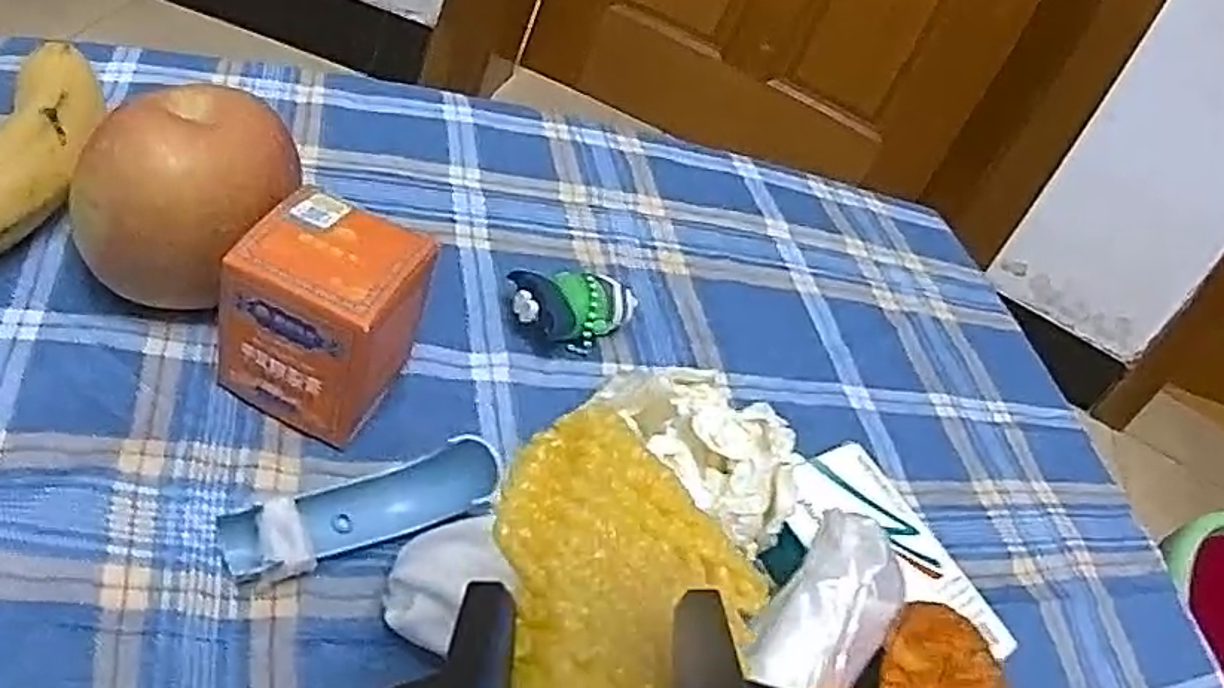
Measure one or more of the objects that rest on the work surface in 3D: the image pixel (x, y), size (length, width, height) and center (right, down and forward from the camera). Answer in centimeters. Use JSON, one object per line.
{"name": "orange box", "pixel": [320, 308], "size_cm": [5.0, 3.9, 4.9], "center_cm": [-7.9, -0.3, 23.9]}

